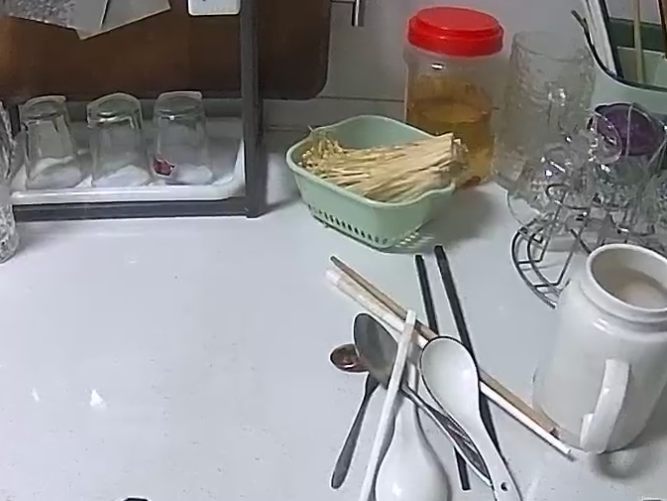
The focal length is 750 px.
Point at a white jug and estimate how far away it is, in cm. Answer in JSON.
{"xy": [614, 347], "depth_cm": 44.6}
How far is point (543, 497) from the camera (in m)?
0.48
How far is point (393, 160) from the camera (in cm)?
64.2
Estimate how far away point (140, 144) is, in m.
0.68
